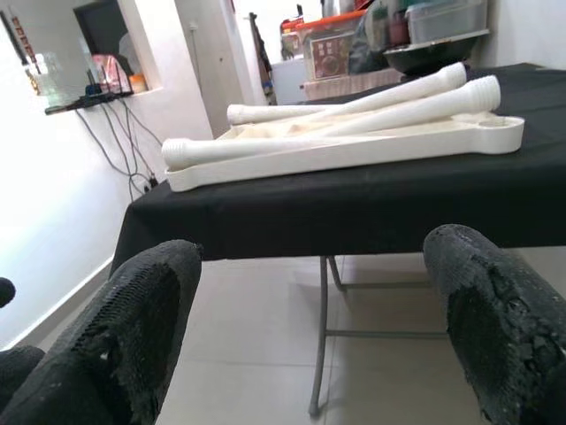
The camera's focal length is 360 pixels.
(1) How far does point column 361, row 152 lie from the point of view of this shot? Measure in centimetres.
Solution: 44.8
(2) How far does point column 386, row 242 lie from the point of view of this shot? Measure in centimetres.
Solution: 40.8
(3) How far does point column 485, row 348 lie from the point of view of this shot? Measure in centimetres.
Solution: 7.0
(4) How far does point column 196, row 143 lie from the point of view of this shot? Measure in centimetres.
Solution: 52.3
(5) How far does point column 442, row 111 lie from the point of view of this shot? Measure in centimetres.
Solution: 44.9
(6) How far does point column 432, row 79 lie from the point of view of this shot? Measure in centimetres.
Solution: 62.1
